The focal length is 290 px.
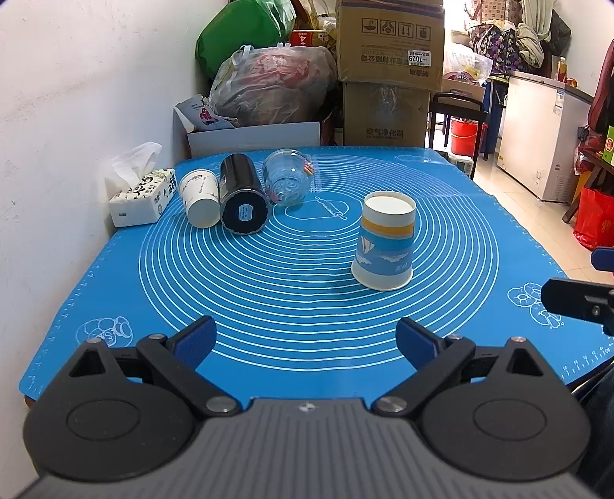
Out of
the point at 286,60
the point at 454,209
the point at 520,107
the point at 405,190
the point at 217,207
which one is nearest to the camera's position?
the point at 217,207

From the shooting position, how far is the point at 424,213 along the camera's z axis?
422mm

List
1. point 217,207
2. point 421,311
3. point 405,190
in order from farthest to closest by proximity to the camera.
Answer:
point 405,190 > point 217,207 > point 421,311

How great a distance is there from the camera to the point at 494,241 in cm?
35.3

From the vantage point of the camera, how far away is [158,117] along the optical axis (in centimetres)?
57.7

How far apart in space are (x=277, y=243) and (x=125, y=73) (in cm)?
47.0

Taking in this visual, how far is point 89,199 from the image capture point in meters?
0.367

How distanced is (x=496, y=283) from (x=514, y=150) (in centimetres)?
211.8

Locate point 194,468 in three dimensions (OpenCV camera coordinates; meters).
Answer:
(-0.020, 0.039, 0.038)

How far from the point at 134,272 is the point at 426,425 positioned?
37.8 cm

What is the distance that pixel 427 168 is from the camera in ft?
1.926

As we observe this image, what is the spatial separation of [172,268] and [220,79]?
0.668 metres

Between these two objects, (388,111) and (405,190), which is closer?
(405,190)

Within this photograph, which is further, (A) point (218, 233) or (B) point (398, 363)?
(A) point (218, 233)

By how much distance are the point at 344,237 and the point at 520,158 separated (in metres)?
2.101

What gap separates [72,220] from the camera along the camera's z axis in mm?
323

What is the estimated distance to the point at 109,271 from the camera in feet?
1.093

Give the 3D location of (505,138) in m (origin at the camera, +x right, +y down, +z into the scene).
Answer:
(1.584, -0.891, 1.796)

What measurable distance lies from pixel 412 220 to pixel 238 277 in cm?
19.5

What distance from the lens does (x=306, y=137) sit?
2.299 ft

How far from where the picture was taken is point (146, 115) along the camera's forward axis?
524mm

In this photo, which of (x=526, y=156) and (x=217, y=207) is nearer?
(x=217, y=207)

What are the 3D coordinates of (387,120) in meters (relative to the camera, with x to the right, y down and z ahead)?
(0.222, -0.357, 0.728)
